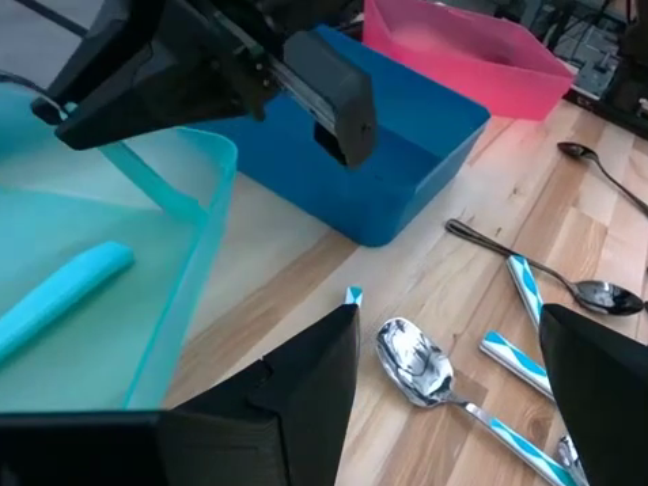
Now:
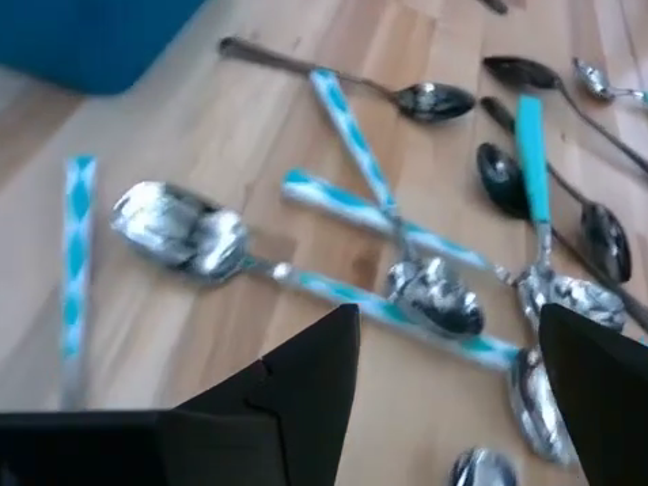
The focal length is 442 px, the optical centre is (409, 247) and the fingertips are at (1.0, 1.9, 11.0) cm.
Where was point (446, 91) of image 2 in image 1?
[618, 292]
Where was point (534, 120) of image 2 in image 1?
out of view
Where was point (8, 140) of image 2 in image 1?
[313, 267]
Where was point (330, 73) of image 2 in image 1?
[523, 259]
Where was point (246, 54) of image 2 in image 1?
[462, 234]
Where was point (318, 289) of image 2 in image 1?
[500, 435]
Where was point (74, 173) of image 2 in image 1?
[350, 299]
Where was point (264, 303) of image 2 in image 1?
[456, 435]
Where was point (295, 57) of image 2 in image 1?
[496, 242]
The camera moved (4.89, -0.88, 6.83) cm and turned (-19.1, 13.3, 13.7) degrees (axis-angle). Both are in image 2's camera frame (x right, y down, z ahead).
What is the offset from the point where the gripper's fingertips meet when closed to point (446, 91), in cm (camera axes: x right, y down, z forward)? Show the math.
Same point in image 1: (618, 292)
Lens distortion: small
Corrected for the turn = (618, 292) rotated by (19.1, -13.3, -13.7) degrees = (496, 108)
Shift in x = 496 - 446 = 50 px
Pixels from centre = 496 - 409 = 87 px
Depth = (focal length * move right - pixels from centre * move ahead) / shift = (442 * 4.89 - 87 * 6.83) / 50 = (2161.38 - 594.21) / 50 = 1567.17 / 50 = 31.3 cm
Right of the camera = (x - centre x) * depth / focal length = (446 - 409) * 31.3 / 442 = 2.6 cm
Down from the camera = (y - centre y) * depth / focal length = (91 - 247) * 31.3 / 442 = -11.0 cm
Offset = (right, down, depth) - fingertips = (2.6, -11.0, 31.3) - (1.0, 1.9, 11.0) = (1.6, -12.9, 20.3) cm
Would closing now pinch that exact spot? no
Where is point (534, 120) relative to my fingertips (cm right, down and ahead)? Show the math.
Same point in image 1: out of view, so can't triangulate
Estimated depth ≈ 31.4 cm
Right of the camera = (x - centre x) * depth / focal length = (534 - 409) * 31.4 / 442 = 8.9 cm
Down from the camera = (y - centre y) * depth / focal length = (120 - 247) * 31.4 / 442 = -9.0 cm
Offset = (right, down, depth) - fingertips = (8.9, -9.0, 31.4) - (1.0, 1.9, 11.0) = (7.9, -10.9, 20.4) cm
Would closing now pinch that exact spot? no
